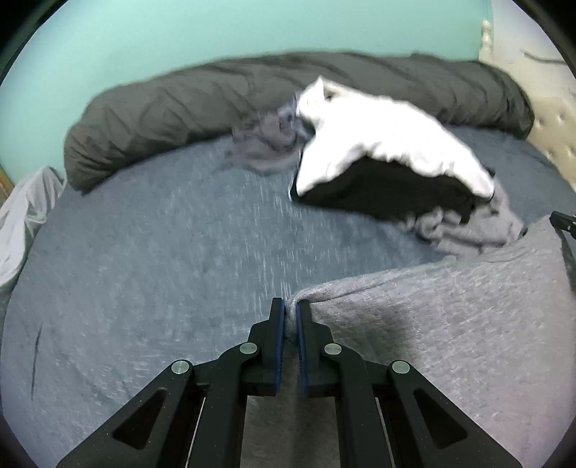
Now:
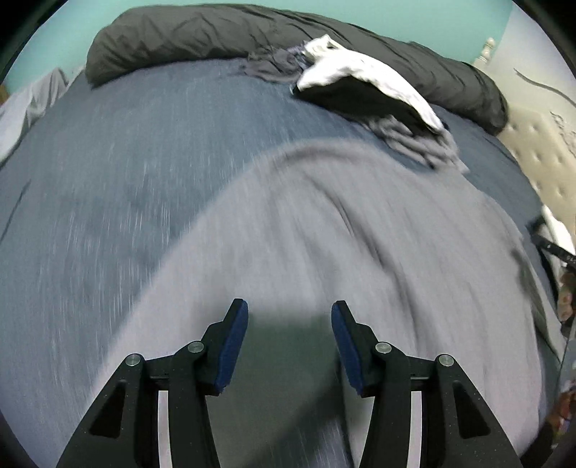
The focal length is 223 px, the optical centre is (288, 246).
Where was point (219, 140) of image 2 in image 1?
[203, 327]
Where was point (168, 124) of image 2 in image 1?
[147, 287]
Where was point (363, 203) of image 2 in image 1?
hidden
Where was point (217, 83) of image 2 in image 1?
[198, 193]
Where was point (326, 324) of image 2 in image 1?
out of view
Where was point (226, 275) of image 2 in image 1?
out of view
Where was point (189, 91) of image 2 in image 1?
[167, 216]
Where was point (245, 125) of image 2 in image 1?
[232, 290]
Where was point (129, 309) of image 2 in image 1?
out of view
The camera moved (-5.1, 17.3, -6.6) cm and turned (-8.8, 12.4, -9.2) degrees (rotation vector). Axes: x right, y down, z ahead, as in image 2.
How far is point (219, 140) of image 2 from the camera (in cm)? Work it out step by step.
In image 1: (203, 327)
Lens distortion: too large to triangulate
Estimated depth ≈ 25.8 cm
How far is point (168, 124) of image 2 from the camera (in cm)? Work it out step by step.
In image 1: (147, 287)
Lens distortion: too large to triangulate
Estimated depth ≈ 26.7 cm
